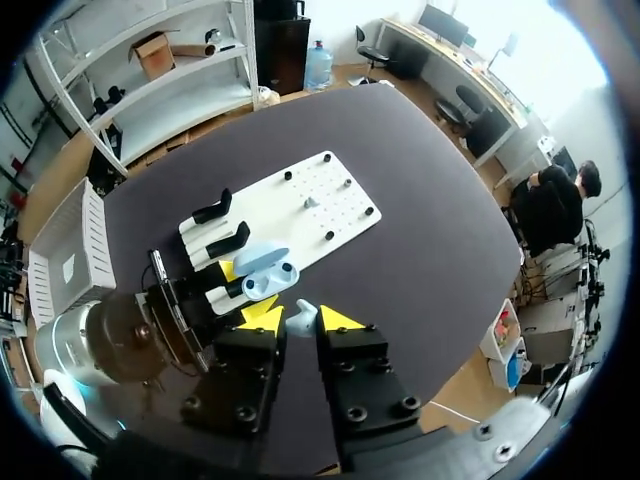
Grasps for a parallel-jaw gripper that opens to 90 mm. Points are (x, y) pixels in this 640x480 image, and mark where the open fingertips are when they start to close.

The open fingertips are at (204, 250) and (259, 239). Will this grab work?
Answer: Yes

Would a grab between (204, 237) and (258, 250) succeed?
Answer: No

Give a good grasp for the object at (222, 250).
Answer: [[225, 233], [238, 258]]

